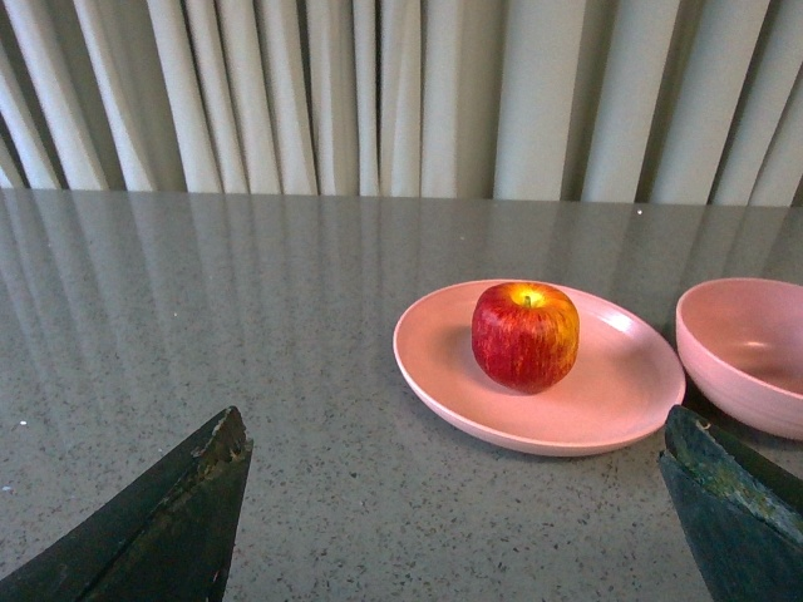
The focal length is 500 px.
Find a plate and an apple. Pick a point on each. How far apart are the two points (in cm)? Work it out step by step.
Plate: at (622, 385), depth ≈ 34.4 cm
Apple: at (525, 322), depth ≈ 30.2 cm
Gap across the image ≈ 9.0 cm
Depth gap = 34.4 - 30.2 = 4.2 cm
Total distance = sqrt(gap across the image^2 + depth gap^2) = sqrt(9.0^2 + 4.2^2) = 9.9 cm
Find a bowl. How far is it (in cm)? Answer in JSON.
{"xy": [737, 325], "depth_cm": 37.6}
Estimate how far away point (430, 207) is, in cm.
69.4
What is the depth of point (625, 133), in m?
0.68
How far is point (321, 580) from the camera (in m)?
0.23
